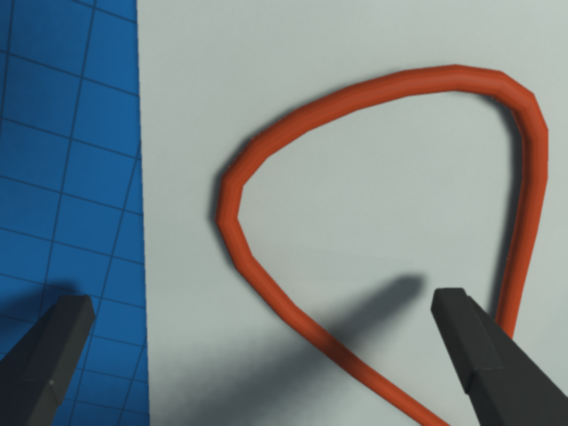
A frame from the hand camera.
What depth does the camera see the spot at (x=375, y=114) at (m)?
Roughly 0.110 m
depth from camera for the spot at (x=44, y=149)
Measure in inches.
Roughly 4.4 in
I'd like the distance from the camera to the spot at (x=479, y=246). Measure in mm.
Roughly 130 mm
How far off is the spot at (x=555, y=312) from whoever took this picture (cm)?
Roughly 14.4 cm
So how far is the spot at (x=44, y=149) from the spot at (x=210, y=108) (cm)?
Roughly 3.8 cm
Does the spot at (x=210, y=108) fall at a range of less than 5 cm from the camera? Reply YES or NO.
NO
